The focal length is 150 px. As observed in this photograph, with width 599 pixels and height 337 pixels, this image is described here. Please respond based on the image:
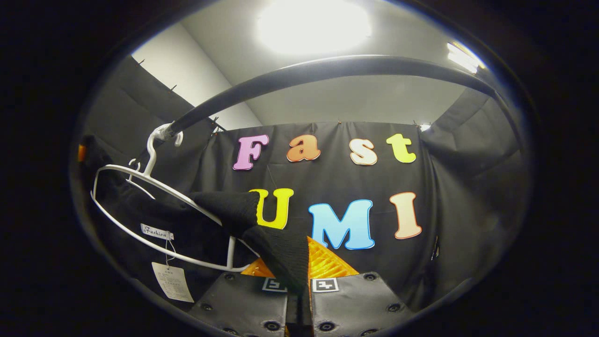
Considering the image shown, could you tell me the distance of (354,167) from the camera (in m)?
0.823

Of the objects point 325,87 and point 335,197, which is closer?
point 335,197

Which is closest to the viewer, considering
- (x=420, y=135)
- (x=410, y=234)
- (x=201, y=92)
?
(x=410, y=234)

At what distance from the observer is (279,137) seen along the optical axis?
1.081 m

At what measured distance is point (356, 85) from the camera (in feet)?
6.010

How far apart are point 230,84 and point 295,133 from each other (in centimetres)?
199.1

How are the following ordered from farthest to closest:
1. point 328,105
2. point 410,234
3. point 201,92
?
point 328,105
point 201,92
point 410,234

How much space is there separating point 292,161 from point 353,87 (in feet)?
6.322

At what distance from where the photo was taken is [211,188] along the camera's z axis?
93.7cm

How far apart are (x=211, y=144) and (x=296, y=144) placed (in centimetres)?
77.7

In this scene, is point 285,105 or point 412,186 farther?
point 285,105

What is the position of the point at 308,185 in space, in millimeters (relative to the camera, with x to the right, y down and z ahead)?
(40, 85, 826)

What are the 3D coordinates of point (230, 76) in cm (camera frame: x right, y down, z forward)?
(-114.8, -175.4, 172.4)

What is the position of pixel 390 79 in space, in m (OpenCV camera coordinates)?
(1.372, -1.614, 1.534)

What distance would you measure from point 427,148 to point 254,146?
4.061 feet

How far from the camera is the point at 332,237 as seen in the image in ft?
2.113

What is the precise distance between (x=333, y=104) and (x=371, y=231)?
7.789 ft

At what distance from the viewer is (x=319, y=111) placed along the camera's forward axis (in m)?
2.503

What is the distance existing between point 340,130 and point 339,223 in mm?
722

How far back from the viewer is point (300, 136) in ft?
3.416

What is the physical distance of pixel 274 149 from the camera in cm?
102.7

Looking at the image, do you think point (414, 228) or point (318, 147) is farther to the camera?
point (318, 147)

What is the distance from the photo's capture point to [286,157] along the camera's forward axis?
0.970m
